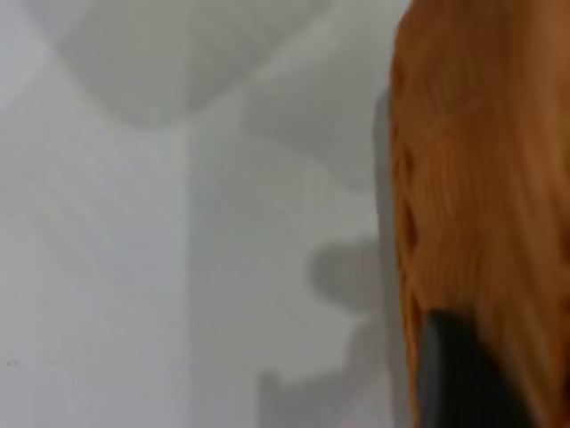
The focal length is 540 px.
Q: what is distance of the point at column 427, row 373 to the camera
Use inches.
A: Approx. 4.5 in
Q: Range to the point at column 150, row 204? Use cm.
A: Approx. 26.4 cm
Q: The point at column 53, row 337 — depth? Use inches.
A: Approx. 10.6 in
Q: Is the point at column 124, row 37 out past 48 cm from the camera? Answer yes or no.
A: No
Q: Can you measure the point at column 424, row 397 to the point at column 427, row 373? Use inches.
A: Approx. 0.3 in
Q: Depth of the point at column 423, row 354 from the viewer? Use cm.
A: Approx. 12.1 cm
